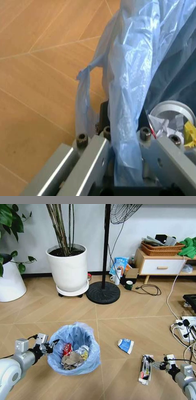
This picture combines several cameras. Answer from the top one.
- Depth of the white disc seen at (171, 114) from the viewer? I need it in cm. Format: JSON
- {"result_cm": 22.7}
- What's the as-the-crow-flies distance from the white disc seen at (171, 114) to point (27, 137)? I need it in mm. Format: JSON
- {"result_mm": 414}
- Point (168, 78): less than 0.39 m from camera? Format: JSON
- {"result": true}
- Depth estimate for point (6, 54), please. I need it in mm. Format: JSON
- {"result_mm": 540}
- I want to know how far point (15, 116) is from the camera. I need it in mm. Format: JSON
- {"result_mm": 455}
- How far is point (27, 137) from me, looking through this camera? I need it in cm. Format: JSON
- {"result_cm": 43.4}
